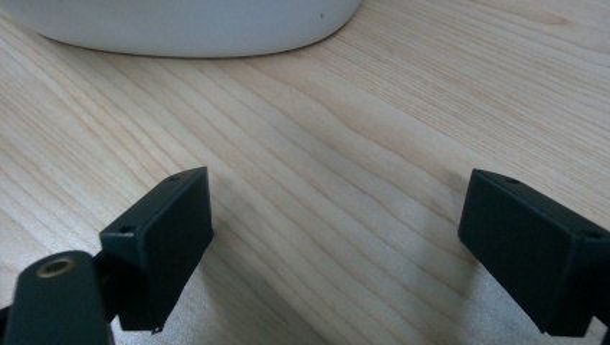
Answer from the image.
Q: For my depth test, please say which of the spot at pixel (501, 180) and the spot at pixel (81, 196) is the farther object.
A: The spot at pixel (81, 196).
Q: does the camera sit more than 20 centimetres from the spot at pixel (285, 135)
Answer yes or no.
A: No.
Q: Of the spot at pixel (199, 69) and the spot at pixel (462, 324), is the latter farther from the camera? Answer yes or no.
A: No.
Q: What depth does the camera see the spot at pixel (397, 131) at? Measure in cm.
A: 12.2 centimetres.
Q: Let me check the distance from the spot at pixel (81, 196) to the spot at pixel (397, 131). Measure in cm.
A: 11.8 centimetres.
